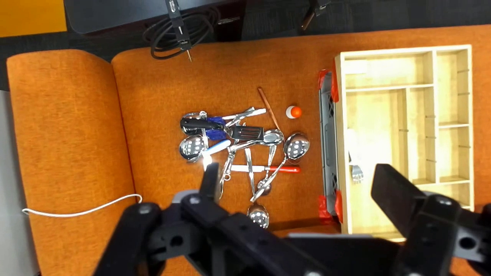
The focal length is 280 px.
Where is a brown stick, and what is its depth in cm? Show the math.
Position in the image: (259, 89)
Opposite edges: (258, 87), (278, 129)
Size in the image = √((278 − 258)² + (129 − 87)²) = 47 px
Real size ≈ 12.7 cm
Distance = focal length × real size ÷ size in the image = 280 × 12.7 ÷ 47 = 75.7 cm
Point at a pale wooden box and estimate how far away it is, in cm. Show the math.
Position in the image: (404, 104)
Opposite edges: (337, 144), (473, 141)
Size in the image = √((473 − 337)² + (144 − 141)²) = 136 px
Real size ≈ 31.3 cm
Distance = focal length × real size ÷ size in the image = 280 × 31.3 ÷ 136 = 64.4 cm
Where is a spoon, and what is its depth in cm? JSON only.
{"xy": [297, 144], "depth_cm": 76.2}
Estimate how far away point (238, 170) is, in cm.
79.4
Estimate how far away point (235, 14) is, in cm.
72.4
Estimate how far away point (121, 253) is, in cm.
8.5
